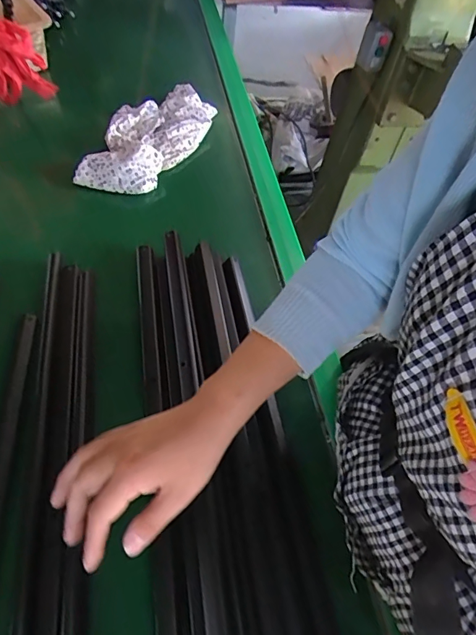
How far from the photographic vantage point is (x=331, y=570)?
43.8cm

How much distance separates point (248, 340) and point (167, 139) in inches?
19.00

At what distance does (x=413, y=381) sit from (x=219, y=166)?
0.650 meters

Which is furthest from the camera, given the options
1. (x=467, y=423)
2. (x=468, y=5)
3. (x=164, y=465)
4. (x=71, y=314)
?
(x=468, y=5)

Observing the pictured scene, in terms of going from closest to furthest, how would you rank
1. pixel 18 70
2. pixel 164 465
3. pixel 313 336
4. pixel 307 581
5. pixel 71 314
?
pixel 164 465 < pixel 313 336 < pixel 307 581 < pixel 71 314 < pixel 18 70

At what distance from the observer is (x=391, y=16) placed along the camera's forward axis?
0.899 metres

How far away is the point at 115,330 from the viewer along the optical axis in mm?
595

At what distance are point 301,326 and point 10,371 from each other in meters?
0.341

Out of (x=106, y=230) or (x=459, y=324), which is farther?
(x=106, y=230)

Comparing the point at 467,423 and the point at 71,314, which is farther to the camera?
the point at 71,314

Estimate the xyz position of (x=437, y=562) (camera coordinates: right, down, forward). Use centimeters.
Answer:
(13.9, 17.1, 30.2)

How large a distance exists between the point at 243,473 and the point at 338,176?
98.4 cm

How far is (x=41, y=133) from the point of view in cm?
109.7

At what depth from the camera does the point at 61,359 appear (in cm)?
54.7

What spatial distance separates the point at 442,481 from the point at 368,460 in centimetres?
12.8

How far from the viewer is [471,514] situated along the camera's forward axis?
222mm

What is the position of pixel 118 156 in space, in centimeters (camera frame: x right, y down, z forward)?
(-18.7, -25.1, 67.6)

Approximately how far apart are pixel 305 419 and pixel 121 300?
11.50 inches

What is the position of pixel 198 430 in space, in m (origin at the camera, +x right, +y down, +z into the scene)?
(-0.032, 0.090, 0.347)

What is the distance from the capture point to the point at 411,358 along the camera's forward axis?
0.266 metres

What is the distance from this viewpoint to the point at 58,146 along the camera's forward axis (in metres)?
1.240

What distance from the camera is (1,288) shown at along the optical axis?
0.552m

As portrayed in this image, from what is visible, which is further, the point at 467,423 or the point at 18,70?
the point at 18,70
